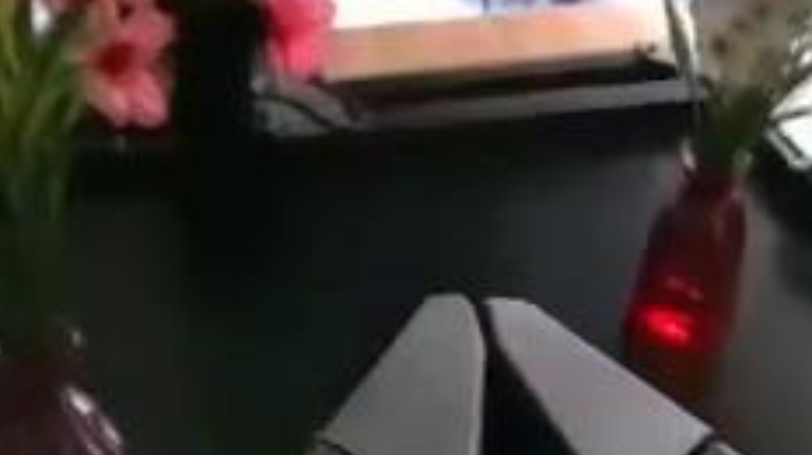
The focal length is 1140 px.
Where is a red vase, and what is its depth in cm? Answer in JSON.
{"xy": [698, 239], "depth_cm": 61.1}
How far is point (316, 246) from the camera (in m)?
0.699
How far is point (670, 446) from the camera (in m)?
0.074
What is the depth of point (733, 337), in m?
0.645
